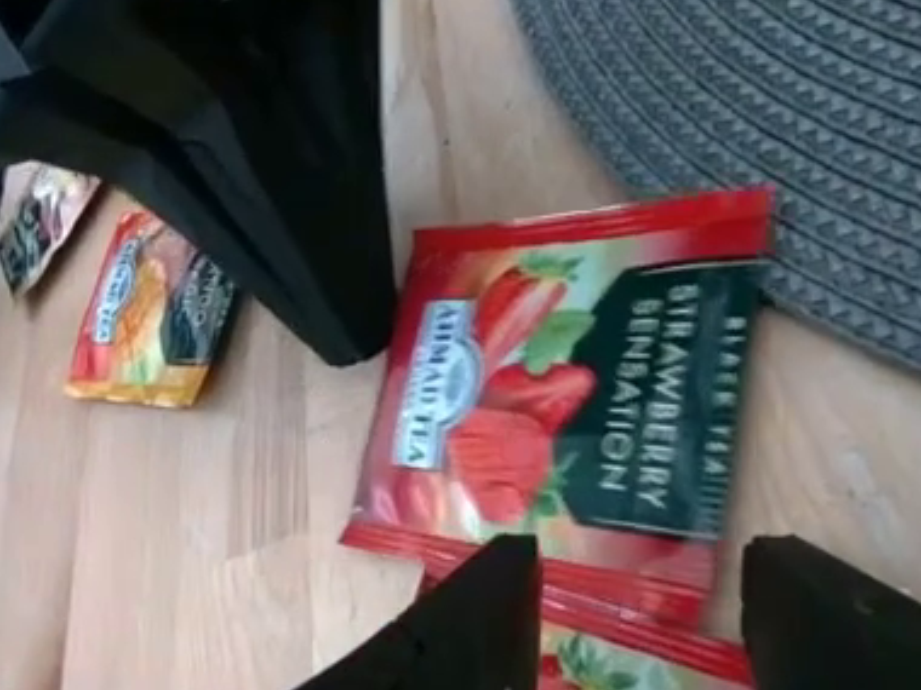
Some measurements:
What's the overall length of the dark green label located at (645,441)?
0.04 metres
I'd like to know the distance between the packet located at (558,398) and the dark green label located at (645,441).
0.02 metres
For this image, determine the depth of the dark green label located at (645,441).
0.12 metres
